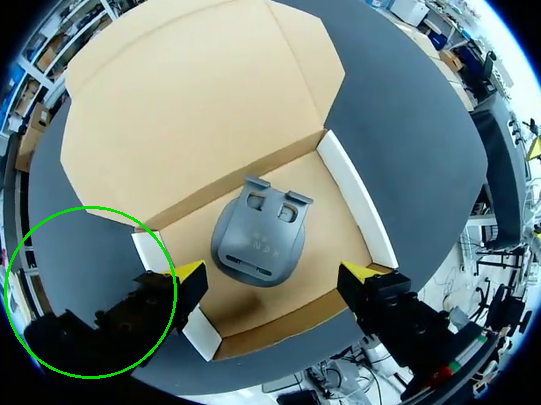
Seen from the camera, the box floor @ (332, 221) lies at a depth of 6.7 inches.
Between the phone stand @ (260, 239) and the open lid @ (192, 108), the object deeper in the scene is the phone stand.
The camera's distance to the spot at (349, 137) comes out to 7.2 inches.
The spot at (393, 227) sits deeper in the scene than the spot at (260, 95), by 2.2 inches.
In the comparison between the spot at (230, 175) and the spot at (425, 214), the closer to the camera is the spot at (230, 175).
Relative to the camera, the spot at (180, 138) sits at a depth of 4.6 inches.
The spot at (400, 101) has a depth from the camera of 7.7 inches.
